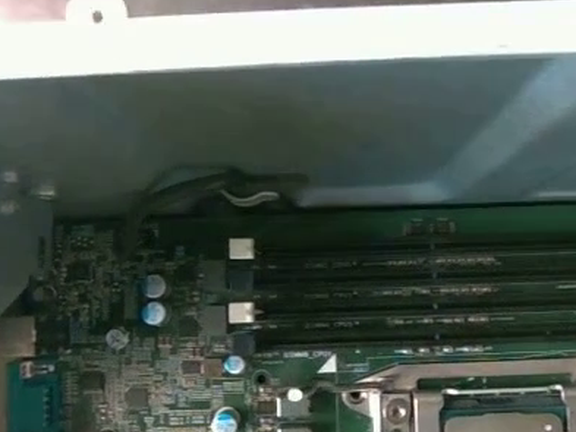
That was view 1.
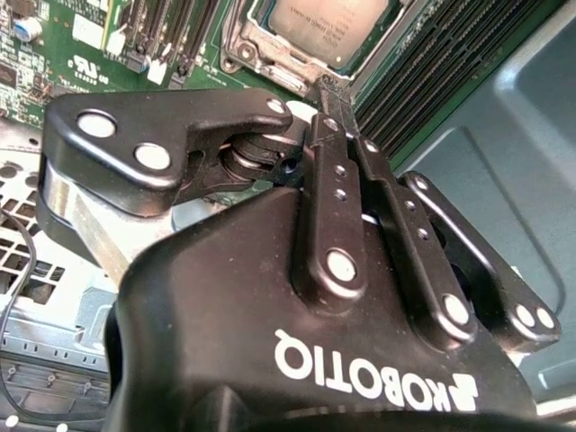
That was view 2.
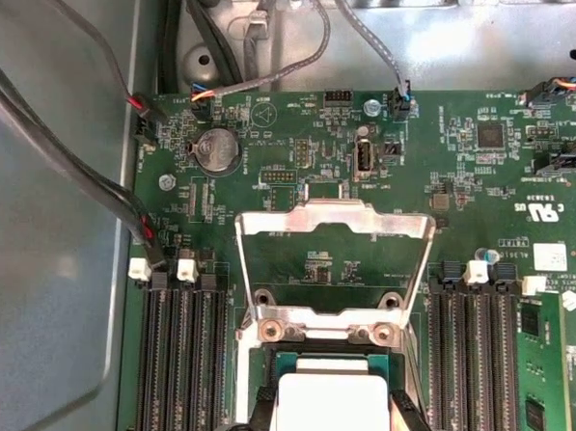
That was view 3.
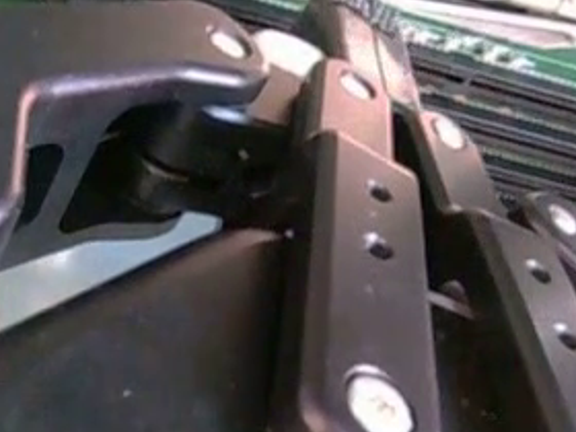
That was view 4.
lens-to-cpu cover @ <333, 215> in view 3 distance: 115 mm
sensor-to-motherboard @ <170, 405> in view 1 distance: 195 mm
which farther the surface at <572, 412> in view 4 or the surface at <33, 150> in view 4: the surface at <33, 150> in view 4
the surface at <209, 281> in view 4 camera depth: 75 mm
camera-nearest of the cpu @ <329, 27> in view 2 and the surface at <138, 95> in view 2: the surface at <138, 95> in view 2
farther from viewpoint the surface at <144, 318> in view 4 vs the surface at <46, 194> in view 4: the surface at <46, 194> in view 4
